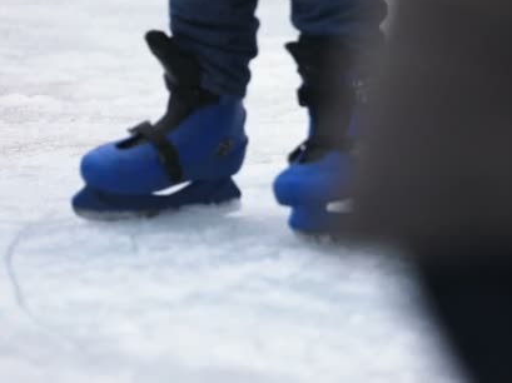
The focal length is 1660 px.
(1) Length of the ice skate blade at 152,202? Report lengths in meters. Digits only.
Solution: 0.28
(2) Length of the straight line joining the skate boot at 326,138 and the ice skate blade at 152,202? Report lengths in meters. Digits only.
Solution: 0.34
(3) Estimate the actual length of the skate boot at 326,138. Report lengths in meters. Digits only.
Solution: 0.31
